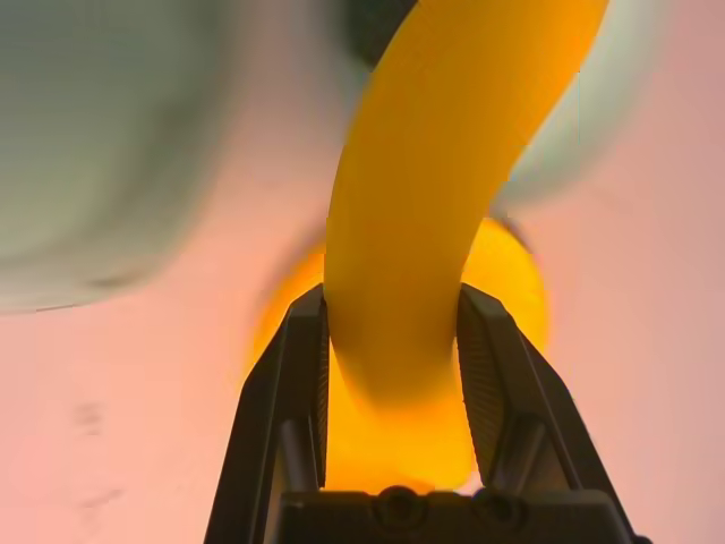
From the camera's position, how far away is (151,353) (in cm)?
21.0

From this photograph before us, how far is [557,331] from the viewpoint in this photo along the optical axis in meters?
0.30

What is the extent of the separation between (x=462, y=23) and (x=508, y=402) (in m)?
0.07

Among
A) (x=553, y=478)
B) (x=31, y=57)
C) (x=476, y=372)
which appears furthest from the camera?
(x=31, y=57)

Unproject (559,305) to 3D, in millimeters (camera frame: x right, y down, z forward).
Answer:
(130, 22, 286)

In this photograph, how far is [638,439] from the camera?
377mm

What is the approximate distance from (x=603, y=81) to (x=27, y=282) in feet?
0.97

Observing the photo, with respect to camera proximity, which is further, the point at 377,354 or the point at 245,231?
the point at 245,231

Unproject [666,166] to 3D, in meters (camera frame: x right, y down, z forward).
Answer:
(0.196, -0.067, 0.279)

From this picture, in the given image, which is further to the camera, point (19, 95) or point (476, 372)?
point (19, 95)

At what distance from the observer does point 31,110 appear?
6.32 inches

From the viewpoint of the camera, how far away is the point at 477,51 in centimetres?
8.6

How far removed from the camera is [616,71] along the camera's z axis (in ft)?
0.80

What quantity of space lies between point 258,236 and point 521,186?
14.2 cm

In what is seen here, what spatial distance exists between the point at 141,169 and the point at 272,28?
0.08 metres

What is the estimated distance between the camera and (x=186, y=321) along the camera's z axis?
0.21 meters

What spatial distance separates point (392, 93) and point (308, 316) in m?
0.05

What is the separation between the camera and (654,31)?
0.24 m

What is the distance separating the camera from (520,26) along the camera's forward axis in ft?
0.28

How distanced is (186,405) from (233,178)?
4.64 inches

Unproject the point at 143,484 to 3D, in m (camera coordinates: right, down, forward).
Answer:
(-0.113, 0.113, 0.234)

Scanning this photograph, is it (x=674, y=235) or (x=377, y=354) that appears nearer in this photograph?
(x=377, y=354)

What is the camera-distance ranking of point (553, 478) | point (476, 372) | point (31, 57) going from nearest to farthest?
point (553, 478) < point (476, 372) < point (31, 57)
